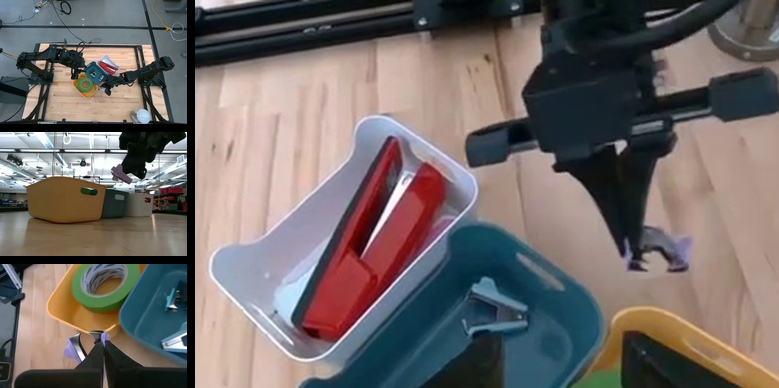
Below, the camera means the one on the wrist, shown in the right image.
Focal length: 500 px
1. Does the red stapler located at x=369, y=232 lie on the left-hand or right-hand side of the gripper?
Left.
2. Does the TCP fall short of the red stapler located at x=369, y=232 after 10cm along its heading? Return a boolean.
True
